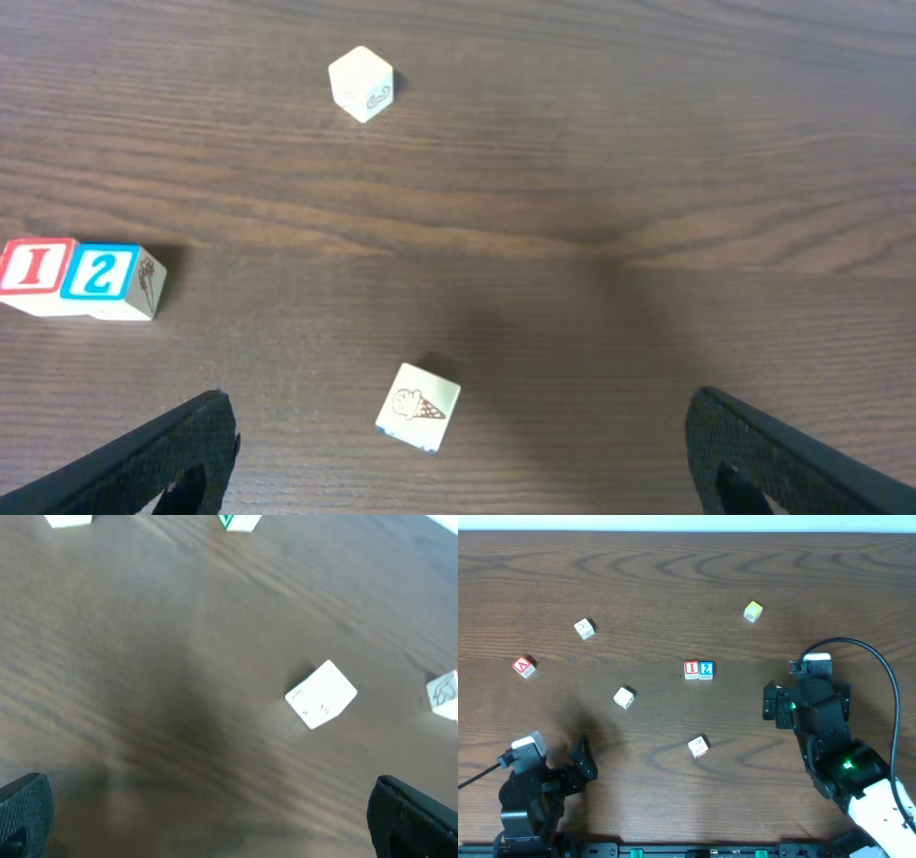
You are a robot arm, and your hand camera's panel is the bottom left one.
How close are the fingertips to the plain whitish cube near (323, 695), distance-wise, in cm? 15.7 centimetres.
